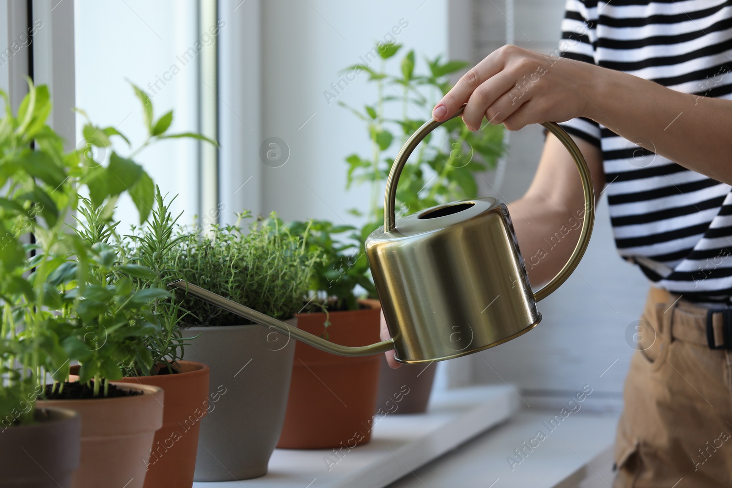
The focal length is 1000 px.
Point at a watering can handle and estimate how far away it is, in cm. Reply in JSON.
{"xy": [573, 151], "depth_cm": 79.7}
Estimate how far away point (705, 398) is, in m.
1.161
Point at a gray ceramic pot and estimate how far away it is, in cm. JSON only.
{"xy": [241, 398], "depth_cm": 93.4}
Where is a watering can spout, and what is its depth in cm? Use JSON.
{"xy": [280, 323], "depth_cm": 77.8}
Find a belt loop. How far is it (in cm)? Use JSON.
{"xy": [669, 318], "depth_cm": 118.4}
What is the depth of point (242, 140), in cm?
140.8
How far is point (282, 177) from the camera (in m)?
1.475
